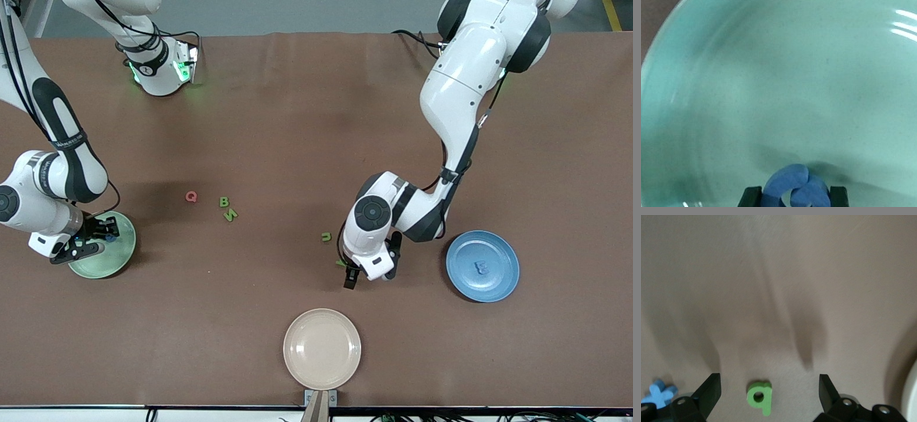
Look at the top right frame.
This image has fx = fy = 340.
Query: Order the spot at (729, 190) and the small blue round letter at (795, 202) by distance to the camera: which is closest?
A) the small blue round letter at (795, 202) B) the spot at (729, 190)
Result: A)
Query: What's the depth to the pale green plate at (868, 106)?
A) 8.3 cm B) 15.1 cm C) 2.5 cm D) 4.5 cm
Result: B)
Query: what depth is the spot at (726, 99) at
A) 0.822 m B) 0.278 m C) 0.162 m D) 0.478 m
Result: C)
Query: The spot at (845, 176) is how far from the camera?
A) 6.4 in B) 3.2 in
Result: A)
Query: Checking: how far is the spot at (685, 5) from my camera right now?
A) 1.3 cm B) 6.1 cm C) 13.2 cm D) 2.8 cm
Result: C)
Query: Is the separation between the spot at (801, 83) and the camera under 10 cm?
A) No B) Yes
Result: A)
